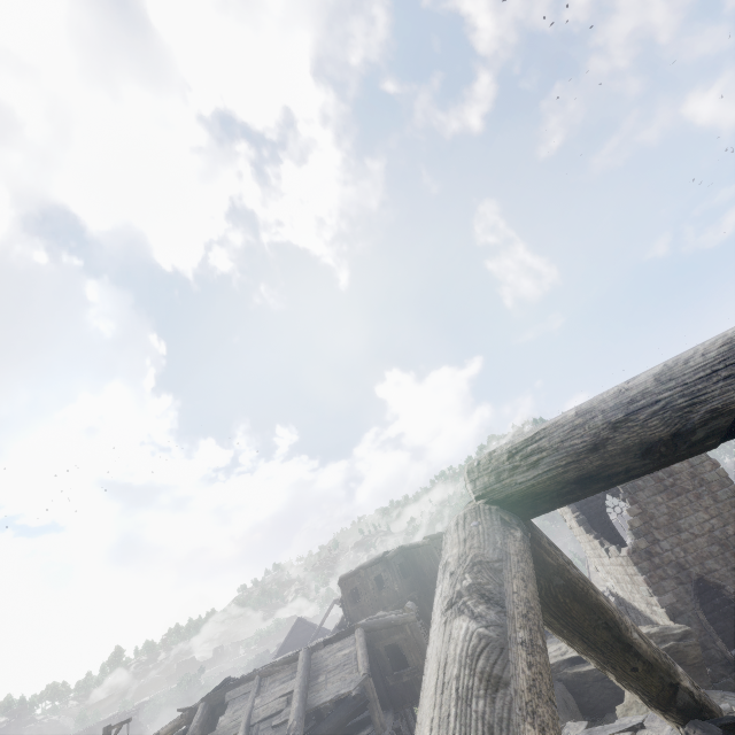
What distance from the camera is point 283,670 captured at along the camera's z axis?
1530 cm

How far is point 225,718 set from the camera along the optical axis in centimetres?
1395

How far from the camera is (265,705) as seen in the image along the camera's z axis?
13664 millimetres

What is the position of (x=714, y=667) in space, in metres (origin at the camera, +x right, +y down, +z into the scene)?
(13.44, 11.62, 14.22)

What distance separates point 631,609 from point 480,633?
969 inches

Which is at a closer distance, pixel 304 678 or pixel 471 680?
pixel 471 680

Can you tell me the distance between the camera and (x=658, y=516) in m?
16.8

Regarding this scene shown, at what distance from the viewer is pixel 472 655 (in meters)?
1.29

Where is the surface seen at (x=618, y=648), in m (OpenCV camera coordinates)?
(1.76, 1.97, 2.58)

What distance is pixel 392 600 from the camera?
79.0ft

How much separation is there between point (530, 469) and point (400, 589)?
2614cm

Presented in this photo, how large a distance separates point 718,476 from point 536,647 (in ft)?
73.6

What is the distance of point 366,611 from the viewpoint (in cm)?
2492

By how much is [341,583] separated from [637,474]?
29.3 metres

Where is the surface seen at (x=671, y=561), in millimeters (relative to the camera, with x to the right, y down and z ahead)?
(13225, 8425, 16000)

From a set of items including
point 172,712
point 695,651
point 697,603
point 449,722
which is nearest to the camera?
point 449,722

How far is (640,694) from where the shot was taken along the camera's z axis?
2943mm

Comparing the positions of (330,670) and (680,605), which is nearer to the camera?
(330,670)

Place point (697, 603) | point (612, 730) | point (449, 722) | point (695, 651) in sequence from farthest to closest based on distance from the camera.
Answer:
point (697, 603), point (695, 651), point (612, 730), point (449, 722)

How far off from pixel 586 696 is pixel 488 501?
61.3 feet

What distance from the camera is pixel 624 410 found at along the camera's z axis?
5.87ft

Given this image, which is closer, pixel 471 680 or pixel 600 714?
pixel 471 680

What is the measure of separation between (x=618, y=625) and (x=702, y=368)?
6.69 feet
